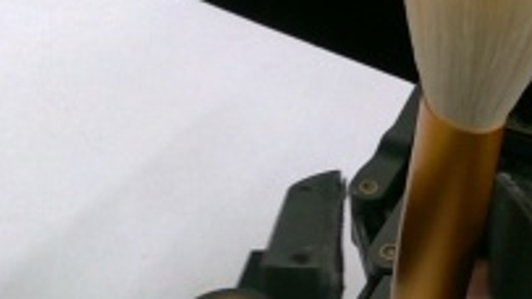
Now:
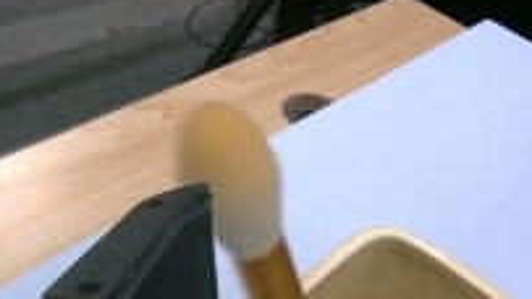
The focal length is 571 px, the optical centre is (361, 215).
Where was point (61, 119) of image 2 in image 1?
out of view
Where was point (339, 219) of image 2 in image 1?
out of view
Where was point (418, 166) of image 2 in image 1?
out of view
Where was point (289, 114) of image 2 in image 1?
out of view
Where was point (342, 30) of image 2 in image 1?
out of view
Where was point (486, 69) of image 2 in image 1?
out of view
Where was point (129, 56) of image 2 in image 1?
out of view
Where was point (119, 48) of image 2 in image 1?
out of view
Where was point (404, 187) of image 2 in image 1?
out of view
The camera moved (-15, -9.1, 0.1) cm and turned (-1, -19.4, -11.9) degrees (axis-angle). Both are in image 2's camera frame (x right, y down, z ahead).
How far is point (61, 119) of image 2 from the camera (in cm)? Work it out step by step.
Same point in image 1: out of view, so can't triangulate
Estimated depth ≈ 132.3 cm
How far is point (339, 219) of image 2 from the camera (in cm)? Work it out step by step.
Same point in image 1: out of view, so can't triangulate
Estimated depth ≈ 34.8 cm
